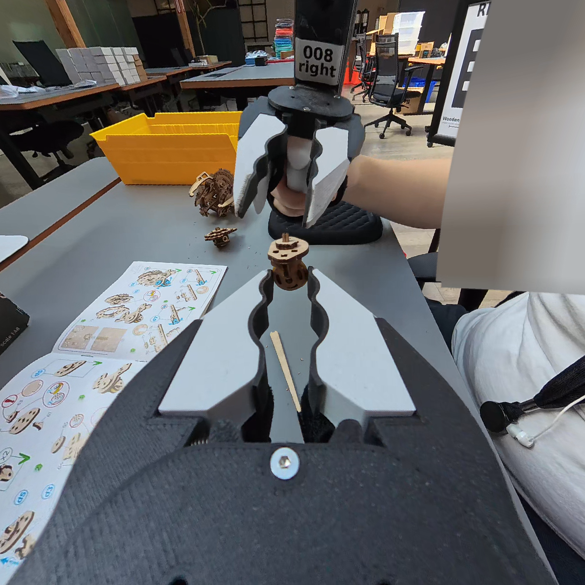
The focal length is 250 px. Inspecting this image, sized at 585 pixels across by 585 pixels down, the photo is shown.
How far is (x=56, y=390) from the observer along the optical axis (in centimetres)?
21.5

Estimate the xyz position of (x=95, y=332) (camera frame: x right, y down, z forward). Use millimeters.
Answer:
(-211, 43, 264)

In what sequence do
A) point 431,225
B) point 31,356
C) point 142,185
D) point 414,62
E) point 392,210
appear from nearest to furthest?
1. point 31,356
2. point 392,210
3. point 431,225
4. point 142,185
5. point 414,62

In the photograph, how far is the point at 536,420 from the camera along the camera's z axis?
0.244 meters

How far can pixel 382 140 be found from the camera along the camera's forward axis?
3301mm

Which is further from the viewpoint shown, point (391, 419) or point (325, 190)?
point (325, 190)

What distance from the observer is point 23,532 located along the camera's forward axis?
6.18 inches

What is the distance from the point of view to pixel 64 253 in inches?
14.97

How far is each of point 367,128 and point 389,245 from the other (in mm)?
4315

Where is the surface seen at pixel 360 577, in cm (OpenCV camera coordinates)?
(1.0, 4.3, 3.7)

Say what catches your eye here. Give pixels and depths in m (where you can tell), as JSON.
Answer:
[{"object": "large wooden assembly", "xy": [213, 193]}, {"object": "thin wooden stick", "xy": [285, 370], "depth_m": 0.231}, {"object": "instruction booklet", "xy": [164, 303], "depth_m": 0.296}]

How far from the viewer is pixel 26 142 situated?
2042 mm

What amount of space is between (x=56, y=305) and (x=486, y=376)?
530 mm

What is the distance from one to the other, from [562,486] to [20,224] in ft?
2.741

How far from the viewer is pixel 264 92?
4.883ft

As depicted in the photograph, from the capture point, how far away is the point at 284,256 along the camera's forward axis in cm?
12.9

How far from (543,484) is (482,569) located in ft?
1.088

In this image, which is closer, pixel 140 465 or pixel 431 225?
pixel 140 465
